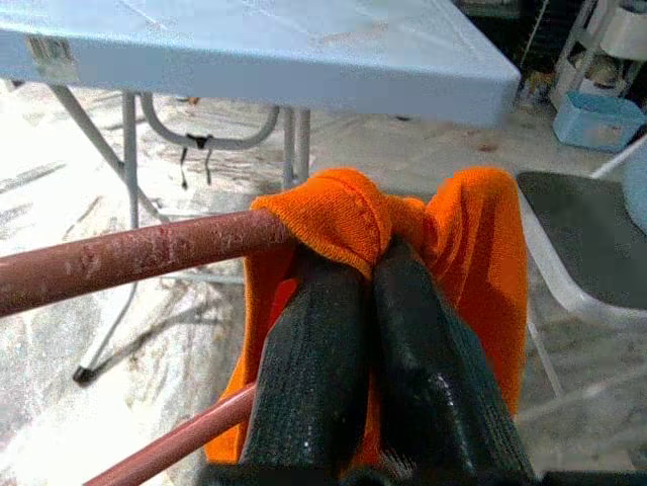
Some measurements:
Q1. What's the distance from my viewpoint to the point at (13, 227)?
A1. 114.5cm, roughly.

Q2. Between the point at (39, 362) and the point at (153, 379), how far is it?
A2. They're about 24.6cm apart.

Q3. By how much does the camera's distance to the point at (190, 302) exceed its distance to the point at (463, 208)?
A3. Approximately 91.7cm.

